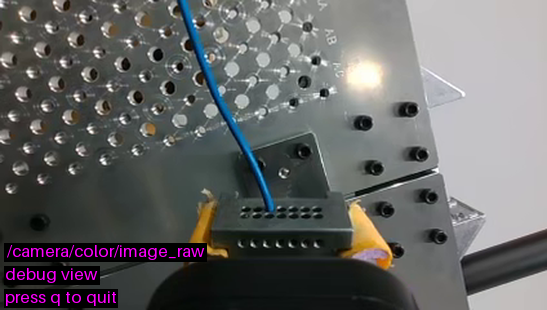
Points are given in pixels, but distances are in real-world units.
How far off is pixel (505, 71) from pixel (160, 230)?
263 millimeters
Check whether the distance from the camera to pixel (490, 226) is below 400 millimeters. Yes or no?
yes
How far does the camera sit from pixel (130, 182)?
242 millimeters
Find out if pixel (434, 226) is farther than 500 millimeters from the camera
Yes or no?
no
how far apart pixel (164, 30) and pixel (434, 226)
214 millimeters
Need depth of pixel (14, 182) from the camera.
237 millimeters
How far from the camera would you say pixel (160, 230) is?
250 millimeters
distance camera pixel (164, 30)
227 millimeters
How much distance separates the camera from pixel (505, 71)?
278 millimeters
